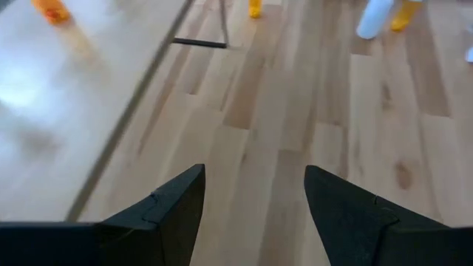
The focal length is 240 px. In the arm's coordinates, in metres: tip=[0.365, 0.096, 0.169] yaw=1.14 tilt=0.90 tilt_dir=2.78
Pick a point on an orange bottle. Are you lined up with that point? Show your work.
Orange bottle: pixel (52, 12)
Going straight down, the gripper lands at: (260, 238)
Gap right in the picture ≈ -0.194 m
Gap up in the picture ≈ 0.182 m
Picture right, in the arm's axes = (cos(yaw), sin(yaw)) = (cos(1.14), sin(1.14)) = (0.418, 0.909)
Picture up, in the arm's axes = (-sin(yaw), cos(yaw)) = (-0.909, 0.418)
Move = gap right · picture right + gap up · picture up = -0.194 · (0.418, 0.909) + 0.182 · (-0.909, 0.418) = (-0.247, -0.100) m
New position = tip + move = (0.365, 0.096) + (-0.247, -0.100) = (0.118, -0.004) m
Distance to move = √((-0.247)² + (-0.100)²) = 0.266 m
Lined up (within 0.02 m)? 0.266 ≥ 0.02, so no
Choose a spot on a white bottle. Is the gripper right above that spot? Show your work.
White bottle: pixel (375, 15)
Going straight down, the gripper lands at: (260, 238)
Gap right in the picture ≈ 0.191 m
Gap up in the picture ≈ 0.309 m
Picture right, in the arm's axes = (cos(yaw), sin(yaw)) = (cos(1.14), sin(1.14)) = (0.418, 0.909)
Picture up, in the arm's axes = (-sin(yaw), cos(yaw)) = (-0.909, 0.418)
Move = gap right · picture right + gap up · picture up = 0.191 · (0.418, 0.909) + 0.309 · (-0.909, 0.418) = (-0.201, 0.303) m
New position = tip + move = (0.365, 0.096) + (-0.201, 0.303) = (0.164, 0.399) m
Distance to move = √((-0.201)² + 0.303²) = 0.364 m
Lined up (within 0.02 m)? 0.364 ≥ 0.02, so no
